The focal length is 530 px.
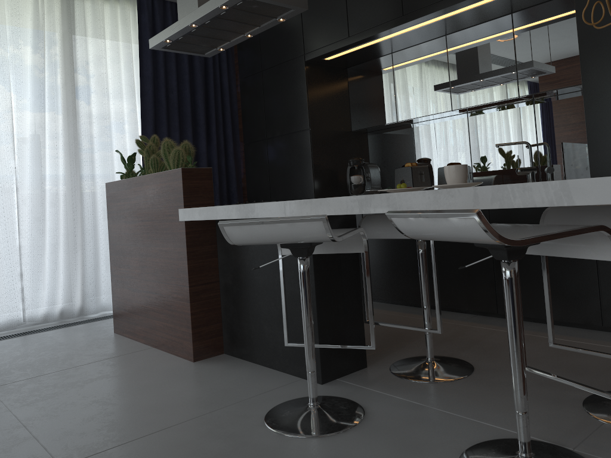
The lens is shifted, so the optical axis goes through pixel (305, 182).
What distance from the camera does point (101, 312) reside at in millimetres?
4135

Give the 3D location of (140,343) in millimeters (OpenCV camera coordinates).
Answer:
(-958, 936, 3060)

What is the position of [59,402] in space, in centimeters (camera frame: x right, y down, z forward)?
(-101, 91, 217)

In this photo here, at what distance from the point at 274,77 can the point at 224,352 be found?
8.29ft

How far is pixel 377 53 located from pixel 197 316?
8.26 ft

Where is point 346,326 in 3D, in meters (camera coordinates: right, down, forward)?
(0.18, 0.62, 2.27)

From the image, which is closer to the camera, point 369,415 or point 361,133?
point 369,415

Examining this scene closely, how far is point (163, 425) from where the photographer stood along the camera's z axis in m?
1.86

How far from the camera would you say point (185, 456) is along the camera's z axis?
63.5 inches

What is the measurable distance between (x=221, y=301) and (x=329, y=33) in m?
2.24

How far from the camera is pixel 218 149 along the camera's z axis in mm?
4789

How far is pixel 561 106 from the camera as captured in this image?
133 inches

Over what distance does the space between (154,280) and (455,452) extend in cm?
188

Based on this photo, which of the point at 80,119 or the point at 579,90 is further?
the point at 80,119

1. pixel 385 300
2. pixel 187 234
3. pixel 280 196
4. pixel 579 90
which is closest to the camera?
pixel 187 234

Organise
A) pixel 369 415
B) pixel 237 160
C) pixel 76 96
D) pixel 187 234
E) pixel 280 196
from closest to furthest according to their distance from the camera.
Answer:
pixel 369 415, pixel 187 234, pixel 76 96, pixel 280 196, pixel 237 160

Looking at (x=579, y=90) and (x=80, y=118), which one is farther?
(x=80, y=118)

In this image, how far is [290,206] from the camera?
6.38 ft

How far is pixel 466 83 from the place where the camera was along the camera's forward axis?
12.0 ft

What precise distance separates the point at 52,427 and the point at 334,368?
1.08 m

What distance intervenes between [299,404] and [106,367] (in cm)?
121

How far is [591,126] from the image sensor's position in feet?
8.56

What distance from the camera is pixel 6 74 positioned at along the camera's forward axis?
12.2 ft
